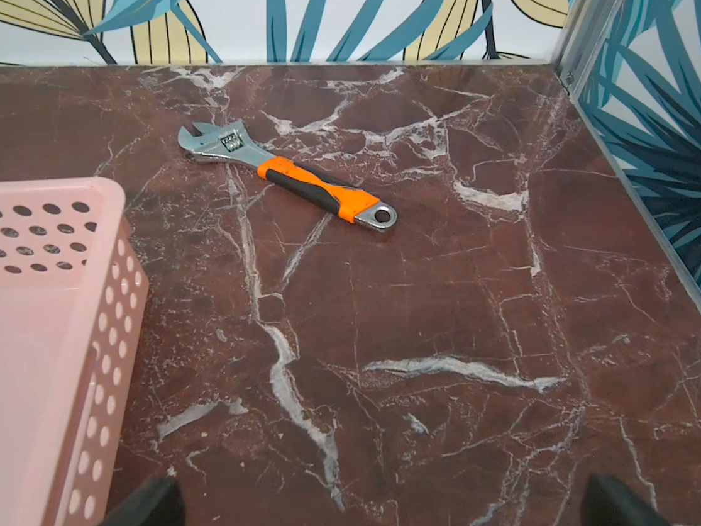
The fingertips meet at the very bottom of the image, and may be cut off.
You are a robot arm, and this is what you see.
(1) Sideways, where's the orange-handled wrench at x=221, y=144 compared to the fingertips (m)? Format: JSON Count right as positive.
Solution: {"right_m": -0.138}
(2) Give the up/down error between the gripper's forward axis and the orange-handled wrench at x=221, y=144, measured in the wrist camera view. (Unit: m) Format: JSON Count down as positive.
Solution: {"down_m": -0.005}
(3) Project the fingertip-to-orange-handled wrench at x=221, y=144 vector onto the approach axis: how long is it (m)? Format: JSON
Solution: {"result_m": 0.299}
